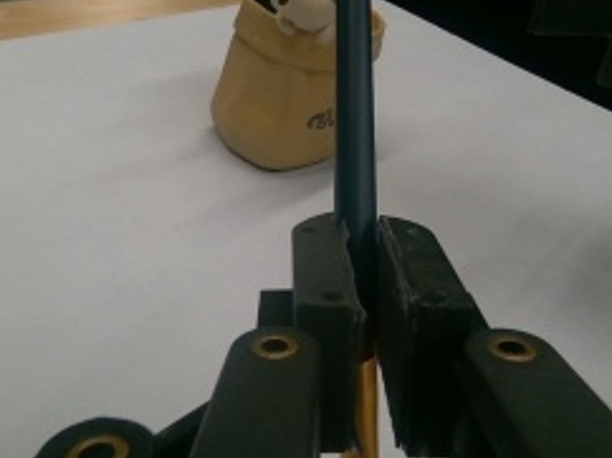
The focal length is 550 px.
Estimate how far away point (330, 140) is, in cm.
30.2
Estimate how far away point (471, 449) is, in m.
0.074
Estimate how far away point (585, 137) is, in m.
0.427
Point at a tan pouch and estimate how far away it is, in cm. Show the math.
Location: (274, 92)
Endpoints: (262, 164), (301, 31)
Span in pixels = sqrt((301 - 262)**2 + (164 - 31)**2) = 139 px
Real span ~ 7.0 cm
Distance from the camera = focal length * real span / span in pixels = 550 * 7.0 / 139 = 27.7 cm
